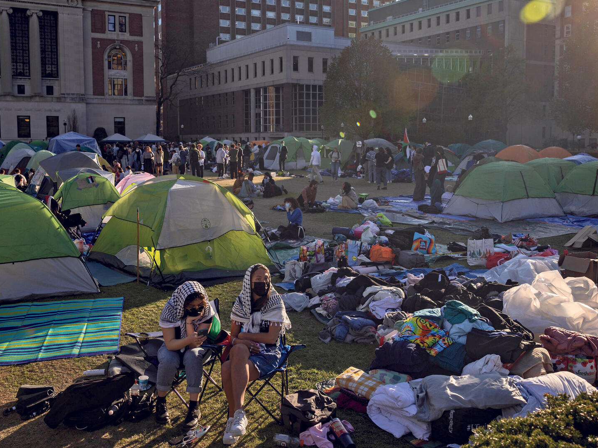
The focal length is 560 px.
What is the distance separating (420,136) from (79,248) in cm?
4525

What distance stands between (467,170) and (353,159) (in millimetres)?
13726

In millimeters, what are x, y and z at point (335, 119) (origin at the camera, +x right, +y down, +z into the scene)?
(2894, -8424, 45873)

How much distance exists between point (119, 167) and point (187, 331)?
842 inches

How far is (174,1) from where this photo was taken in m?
76.0

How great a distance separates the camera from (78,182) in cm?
1456

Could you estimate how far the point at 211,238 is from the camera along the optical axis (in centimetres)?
965

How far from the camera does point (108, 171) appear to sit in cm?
2096

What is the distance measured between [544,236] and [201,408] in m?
10.6

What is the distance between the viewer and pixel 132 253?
1028cm

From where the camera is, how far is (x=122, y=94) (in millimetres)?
57613

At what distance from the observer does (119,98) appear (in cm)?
5714

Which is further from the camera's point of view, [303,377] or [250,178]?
[250,178]

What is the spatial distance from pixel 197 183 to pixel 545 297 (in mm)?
6046

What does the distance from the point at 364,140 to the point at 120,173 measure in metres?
19.6

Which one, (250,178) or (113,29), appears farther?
(113,29)

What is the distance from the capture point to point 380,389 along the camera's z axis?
502cm

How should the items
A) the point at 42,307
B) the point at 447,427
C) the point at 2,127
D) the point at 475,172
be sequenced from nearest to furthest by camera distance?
the point at 447,427, the point at 42,307, the point at 475,172, the point at 2,127

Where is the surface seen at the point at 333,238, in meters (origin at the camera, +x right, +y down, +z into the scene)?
(0.79, 0.34, 13.24)

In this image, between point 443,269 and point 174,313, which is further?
point 443,269

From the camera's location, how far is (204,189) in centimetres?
996

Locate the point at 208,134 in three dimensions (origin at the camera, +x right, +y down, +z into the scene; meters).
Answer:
(-11.83, -11.65, 72.85)

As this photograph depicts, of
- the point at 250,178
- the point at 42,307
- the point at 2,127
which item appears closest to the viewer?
the point at 42,307
